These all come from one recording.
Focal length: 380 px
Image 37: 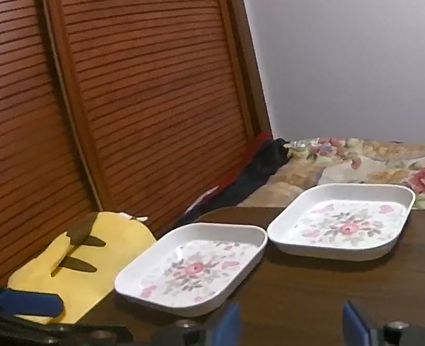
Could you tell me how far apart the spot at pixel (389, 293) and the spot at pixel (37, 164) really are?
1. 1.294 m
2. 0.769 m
2
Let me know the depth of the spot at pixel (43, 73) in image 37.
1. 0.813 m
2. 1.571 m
1
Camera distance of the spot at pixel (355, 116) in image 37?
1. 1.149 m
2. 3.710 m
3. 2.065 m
3
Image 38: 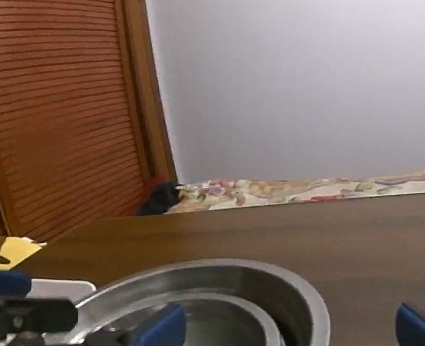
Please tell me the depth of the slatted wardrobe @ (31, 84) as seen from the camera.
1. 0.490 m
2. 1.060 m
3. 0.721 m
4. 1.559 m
2
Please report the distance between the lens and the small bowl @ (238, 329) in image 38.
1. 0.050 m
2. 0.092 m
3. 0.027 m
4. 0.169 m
4
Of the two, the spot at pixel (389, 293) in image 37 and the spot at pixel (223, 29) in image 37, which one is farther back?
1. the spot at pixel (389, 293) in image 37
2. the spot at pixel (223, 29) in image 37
2
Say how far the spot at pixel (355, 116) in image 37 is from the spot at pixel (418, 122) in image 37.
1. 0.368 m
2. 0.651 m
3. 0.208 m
1
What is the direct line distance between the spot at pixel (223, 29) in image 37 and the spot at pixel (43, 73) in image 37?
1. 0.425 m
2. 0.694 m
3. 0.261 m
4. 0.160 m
2
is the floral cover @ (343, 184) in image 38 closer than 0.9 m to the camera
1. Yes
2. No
2
